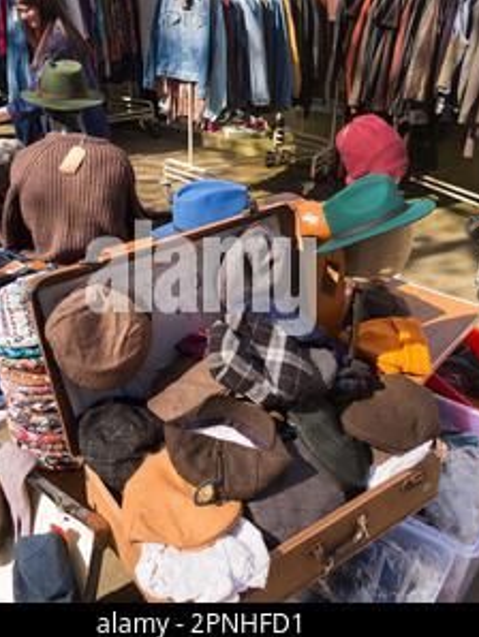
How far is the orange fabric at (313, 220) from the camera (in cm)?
218.0
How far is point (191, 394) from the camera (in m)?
1.93
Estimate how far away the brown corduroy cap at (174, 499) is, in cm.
160.0
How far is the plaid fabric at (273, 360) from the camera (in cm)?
186.7
